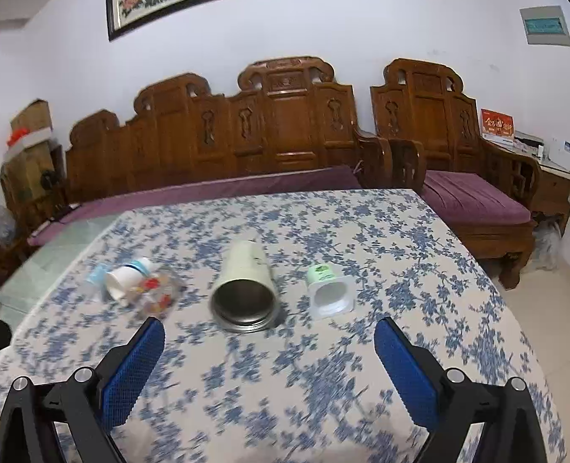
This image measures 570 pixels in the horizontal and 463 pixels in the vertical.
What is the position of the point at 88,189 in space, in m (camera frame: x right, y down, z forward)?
(-1.479, -0.348, 1.533)

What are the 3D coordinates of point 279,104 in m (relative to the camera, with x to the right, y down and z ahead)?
(-0.020, -0.691, 1.292)

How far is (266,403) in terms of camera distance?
0.789 feet

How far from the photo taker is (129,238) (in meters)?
0.630

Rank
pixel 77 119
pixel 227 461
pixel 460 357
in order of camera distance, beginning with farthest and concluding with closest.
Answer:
pixel 77 119 → pixel 460 357 → pixel 227 461

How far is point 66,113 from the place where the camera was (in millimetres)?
1356

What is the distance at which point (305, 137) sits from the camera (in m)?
1.329

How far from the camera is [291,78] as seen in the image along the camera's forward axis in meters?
1.238

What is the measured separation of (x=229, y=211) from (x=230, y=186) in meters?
0.575

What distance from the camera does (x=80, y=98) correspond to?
4.290 ft

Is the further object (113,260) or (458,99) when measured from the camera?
(458,99)

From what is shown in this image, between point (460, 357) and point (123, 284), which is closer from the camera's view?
point (460, 357)

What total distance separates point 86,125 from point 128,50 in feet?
2.107

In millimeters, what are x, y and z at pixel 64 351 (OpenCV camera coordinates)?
(-379, 201, 289)

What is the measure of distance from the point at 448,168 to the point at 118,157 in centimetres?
207.8

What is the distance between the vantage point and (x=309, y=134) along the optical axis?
4.337ft

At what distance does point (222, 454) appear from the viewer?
0.606ft

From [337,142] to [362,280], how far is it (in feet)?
3.521

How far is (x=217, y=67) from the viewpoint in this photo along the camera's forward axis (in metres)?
1.249

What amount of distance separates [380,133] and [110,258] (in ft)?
4.475

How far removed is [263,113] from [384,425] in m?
1.415

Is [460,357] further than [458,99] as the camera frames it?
No

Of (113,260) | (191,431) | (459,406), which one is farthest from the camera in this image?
(113,260)
